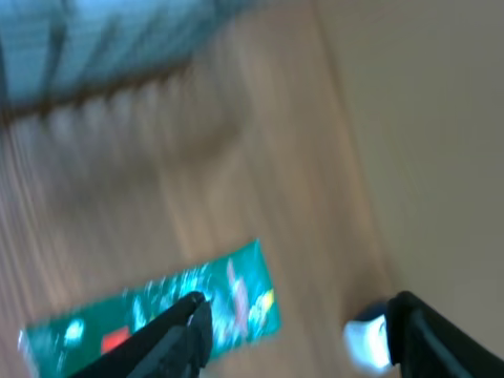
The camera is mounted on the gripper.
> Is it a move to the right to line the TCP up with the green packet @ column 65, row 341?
No.
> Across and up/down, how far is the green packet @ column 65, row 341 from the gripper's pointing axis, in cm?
Move the gripper 25.9 centimetres left and 23.8 centimetres down.
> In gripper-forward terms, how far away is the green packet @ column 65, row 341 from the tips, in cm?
Estimated 18.6 centimetres.
